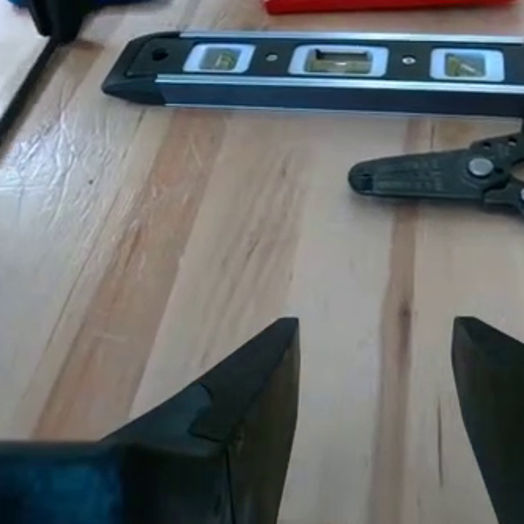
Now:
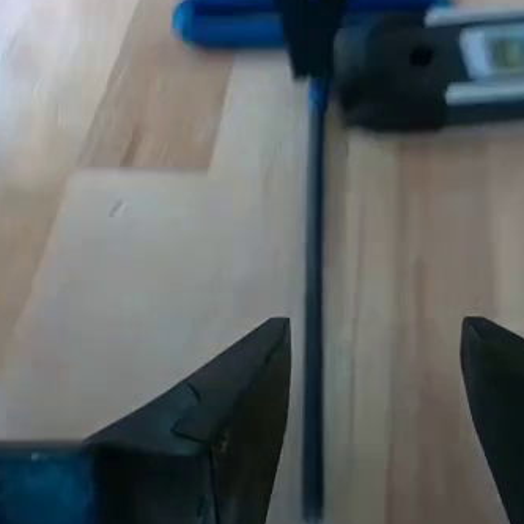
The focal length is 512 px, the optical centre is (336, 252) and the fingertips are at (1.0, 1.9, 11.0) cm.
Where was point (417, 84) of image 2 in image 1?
[148, 70]
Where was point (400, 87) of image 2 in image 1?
[137, 71]
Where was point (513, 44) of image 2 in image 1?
[224, 55]
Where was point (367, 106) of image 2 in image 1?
[113, 80]
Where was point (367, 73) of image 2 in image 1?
[126, 61]
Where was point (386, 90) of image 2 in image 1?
[128, 72]
